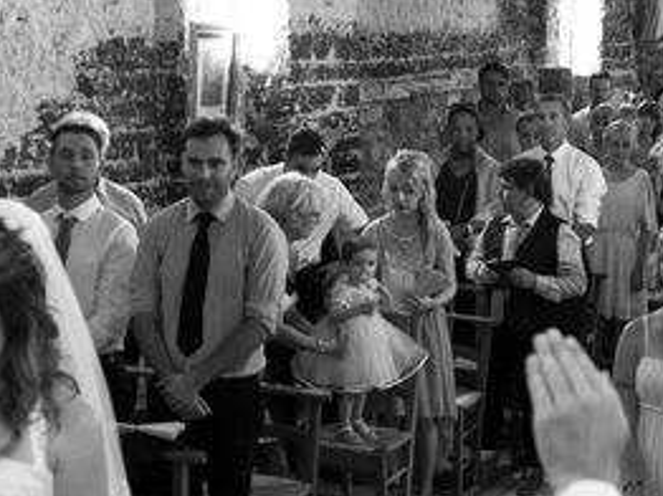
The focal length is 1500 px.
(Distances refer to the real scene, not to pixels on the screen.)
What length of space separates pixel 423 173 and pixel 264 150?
248 cm

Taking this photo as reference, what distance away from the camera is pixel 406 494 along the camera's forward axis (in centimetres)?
644

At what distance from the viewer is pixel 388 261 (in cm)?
679

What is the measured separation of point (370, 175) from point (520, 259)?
13.4ft

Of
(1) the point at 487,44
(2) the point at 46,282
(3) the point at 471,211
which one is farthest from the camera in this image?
(1) the point at 487,44

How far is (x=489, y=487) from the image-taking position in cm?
730

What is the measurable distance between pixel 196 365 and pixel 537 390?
3574mm

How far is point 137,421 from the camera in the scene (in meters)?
5.72

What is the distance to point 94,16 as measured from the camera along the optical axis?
7.62 m

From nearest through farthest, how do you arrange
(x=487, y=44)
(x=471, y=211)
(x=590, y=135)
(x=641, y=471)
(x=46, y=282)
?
(x=46, y=282), (x=641, y=471), (x=471, y=211), (x=590, y=135), (x=487, y=44)

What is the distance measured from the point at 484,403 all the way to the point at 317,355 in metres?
1.22

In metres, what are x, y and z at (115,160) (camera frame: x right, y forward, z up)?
(-1.12, 7.86, 0.45)

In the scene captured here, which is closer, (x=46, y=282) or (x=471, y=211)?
(x=46, y=282)

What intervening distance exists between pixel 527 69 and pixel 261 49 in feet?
15.6

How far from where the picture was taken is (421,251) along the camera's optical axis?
269 inches

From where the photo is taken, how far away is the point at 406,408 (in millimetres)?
6502

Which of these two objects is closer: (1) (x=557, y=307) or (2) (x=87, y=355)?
(2) (x=87, y=355)

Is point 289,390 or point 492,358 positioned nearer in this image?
point 289,390

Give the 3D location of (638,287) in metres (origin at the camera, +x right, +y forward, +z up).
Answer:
(1.70, 8.23, -0.22)

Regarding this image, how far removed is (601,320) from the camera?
26.5 ft

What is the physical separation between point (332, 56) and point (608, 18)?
17.5 ft

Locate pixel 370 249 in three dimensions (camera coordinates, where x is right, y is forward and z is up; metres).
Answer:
(0.17, 6.31, -0.01)

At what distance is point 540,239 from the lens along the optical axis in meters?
6.95
